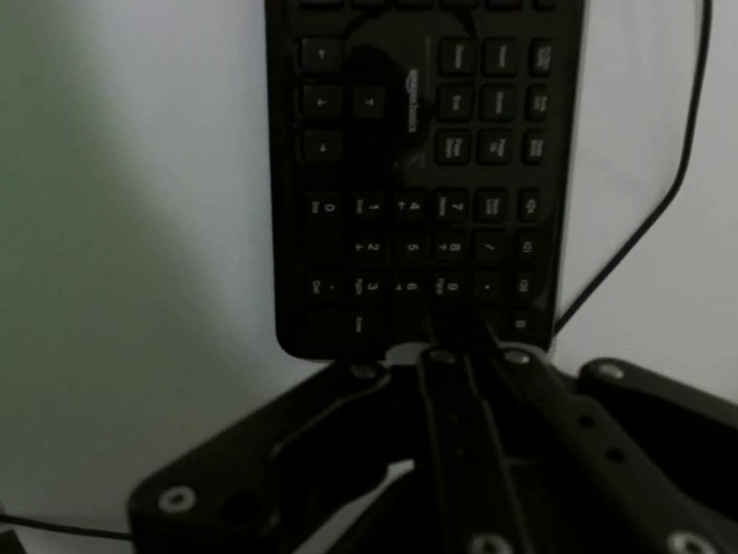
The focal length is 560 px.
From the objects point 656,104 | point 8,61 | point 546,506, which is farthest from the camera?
point 656,104

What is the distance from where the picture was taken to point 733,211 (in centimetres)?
30.4

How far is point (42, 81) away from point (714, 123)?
316mm

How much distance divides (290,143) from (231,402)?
0.445ft

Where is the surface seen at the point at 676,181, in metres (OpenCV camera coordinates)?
(0.155, -0.048, 0.294)

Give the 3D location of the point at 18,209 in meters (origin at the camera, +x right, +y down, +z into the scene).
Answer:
(-0.159, -0.031, 0.249)

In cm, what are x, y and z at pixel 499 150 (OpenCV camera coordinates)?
(5.8, -5.6, 25.5)

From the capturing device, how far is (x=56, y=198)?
0.250 meters

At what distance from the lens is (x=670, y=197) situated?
0.969 ft

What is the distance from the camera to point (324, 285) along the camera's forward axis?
0.265m

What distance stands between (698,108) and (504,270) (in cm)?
12.5

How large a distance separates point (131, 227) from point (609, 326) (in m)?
0.251

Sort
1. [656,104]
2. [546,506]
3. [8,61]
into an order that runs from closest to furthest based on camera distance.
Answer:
1. [546,506]
2. [8,61]
3. [656,104]

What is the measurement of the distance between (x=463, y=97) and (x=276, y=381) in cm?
16.5

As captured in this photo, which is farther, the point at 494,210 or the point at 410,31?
the point at 494,210

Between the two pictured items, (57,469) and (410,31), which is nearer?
(410,31)

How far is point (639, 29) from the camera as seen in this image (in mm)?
271

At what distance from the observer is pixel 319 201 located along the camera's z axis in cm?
25.4

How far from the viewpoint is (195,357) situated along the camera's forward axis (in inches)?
11.03

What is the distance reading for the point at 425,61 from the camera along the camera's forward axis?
24.4 centimetres

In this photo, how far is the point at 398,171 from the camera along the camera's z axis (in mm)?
255

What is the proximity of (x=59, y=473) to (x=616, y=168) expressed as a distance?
1.061ft
